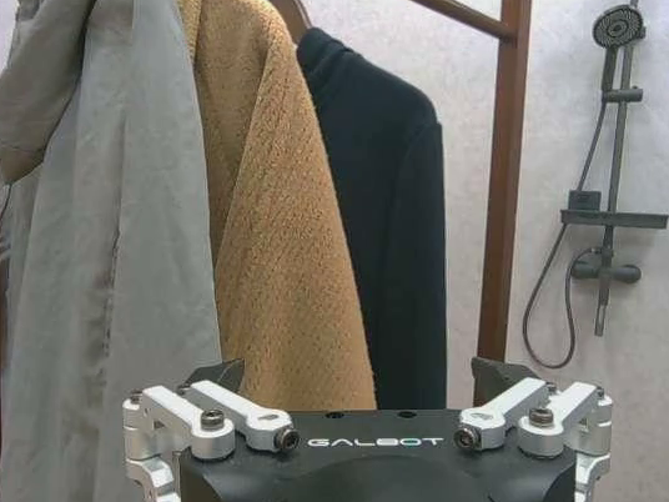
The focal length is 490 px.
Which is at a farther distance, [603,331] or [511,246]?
[603,331]

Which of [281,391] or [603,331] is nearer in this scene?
[281,391]

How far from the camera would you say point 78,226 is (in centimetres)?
29.7

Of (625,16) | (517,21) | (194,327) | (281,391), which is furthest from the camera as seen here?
(625,16)

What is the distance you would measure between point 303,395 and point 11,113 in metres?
0.268

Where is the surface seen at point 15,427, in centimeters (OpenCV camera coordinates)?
(-21.1, 11.7, 32.3)

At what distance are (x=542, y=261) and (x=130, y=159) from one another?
5.168 ft

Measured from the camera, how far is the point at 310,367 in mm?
284

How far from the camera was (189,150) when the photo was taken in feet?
0.839

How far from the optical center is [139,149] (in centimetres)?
24.9

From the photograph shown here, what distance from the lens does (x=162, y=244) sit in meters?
0.241

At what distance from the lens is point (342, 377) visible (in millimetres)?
291

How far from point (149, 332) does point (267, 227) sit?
0.298 ft

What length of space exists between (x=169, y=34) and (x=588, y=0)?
65.95 inches

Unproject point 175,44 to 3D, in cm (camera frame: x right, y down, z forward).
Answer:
(-8.4, -10.9, 26.0)

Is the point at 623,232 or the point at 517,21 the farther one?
the point at 623,232

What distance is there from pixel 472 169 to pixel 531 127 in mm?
226

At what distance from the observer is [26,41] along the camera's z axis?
0.309m

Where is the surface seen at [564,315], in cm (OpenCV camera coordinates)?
(74.8, 21.0, 159.4)

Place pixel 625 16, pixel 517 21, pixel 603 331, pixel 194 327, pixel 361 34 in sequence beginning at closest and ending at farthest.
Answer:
1. pixel 194 327
2. pixel 517 21
3. pixel 625 16
4. pixel 603 331
5. pixel 361 34

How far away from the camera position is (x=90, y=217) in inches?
11.49

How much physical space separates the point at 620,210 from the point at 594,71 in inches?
17.24

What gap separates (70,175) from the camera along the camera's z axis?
31.8 centimetres
